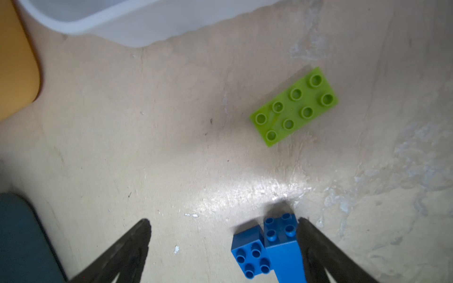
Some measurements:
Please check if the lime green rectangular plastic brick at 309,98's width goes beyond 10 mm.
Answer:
Yes.
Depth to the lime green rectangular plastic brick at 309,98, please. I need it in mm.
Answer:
129 mm.
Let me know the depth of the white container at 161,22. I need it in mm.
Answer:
118 mm.
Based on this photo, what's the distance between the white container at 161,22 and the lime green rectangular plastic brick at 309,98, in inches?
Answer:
5.0 in.
